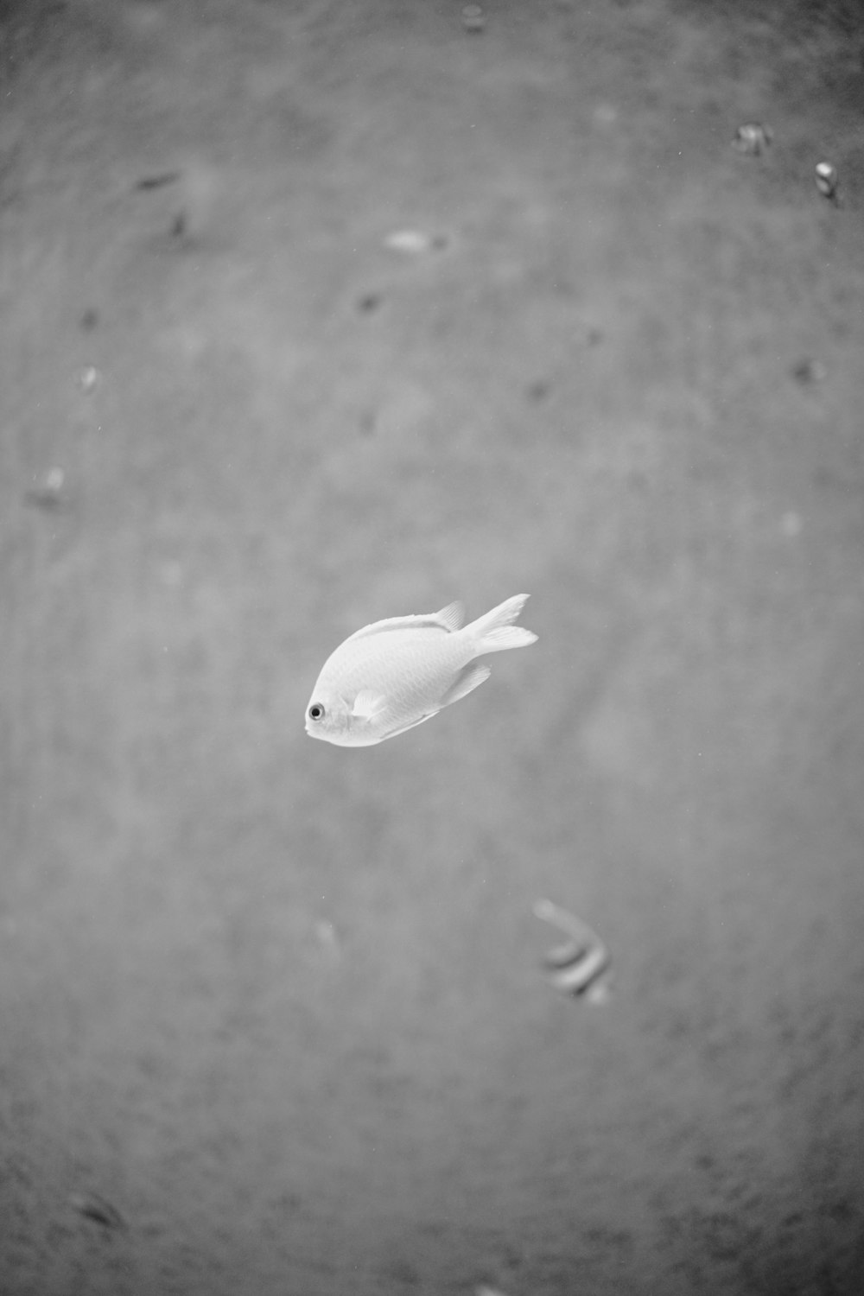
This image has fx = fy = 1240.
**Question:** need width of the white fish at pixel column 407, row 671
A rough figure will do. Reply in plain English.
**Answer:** Around 3 centimeters across.

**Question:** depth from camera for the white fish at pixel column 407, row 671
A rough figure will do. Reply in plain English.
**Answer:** About 38 centimeters.

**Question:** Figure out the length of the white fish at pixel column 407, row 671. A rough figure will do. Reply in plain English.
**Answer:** Around 8 centimeters, longest side.

